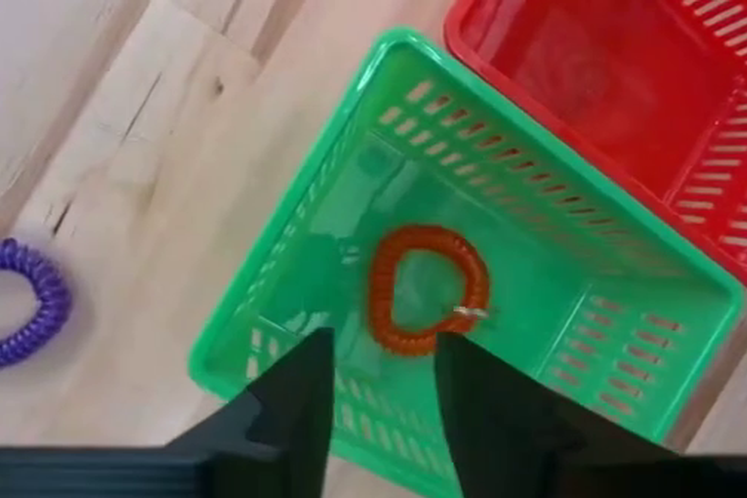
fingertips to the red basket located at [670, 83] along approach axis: 13 centimeters
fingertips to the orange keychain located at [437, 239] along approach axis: 8 centimeters
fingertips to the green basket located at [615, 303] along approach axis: 9 centimeters
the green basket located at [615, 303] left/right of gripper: right
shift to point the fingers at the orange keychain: right: 2 centimeters, up: 0 centimeters
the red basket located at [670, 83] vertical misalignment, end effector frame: up: 6 centimeters
